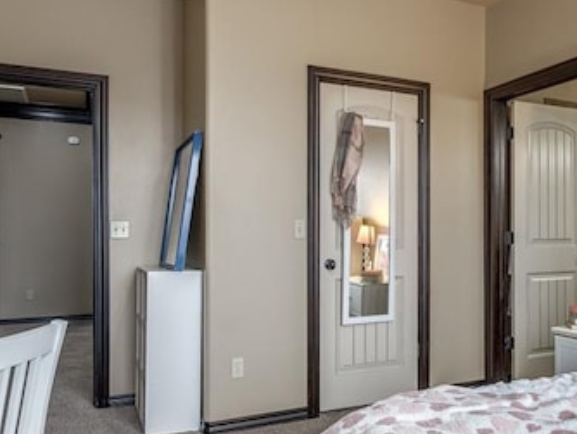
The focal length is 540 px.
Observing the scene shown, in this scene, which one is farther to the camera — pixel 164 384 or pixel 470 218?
pixel 470 218

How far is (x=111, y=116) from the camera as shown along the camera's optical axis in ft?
12.1

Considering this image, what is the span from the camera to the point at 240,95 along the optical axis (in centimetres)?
322

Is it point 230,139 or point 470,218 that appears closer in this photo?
point 230,139

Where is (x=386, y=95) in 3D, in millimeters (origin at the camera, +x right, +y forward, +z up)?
(666, 3618, 807)

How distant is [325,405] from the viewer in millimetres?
3366

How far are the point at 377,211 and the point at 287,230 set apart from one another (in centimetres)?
66

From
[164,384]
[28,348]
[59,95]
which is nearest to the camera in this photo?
[28,348]

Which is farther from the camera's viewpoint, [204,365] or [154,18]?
[154,18]

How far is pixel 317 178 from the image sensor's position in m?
3.38

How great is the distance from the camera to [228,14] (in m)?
3.21

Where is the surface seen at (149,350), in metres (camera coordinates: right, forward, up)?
(-0.77, 3.05, -0.75)

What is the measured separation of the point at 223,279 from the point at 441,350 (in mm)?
1652

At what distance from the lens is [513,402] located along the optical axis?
1379 millimetres

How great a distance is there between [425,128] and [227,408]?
223cm

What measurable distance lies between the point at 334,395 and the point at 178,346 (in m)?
1.04

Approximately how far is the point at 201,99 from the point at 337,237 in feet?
3.89

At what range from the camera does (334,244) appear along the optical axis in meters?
3.44

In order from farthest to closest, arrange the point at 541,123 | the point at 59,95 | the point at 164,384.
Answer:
the point at 59,95, the point at 541,123, the point at 164,384

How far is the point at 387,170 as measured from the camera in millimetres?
3593

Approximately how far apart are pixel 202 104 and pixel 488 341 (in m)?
2.55

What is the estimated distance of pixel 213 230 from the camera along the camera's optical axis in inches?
123

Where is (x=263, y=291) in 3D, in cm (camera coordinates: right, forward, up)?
(-14, 323, -45)
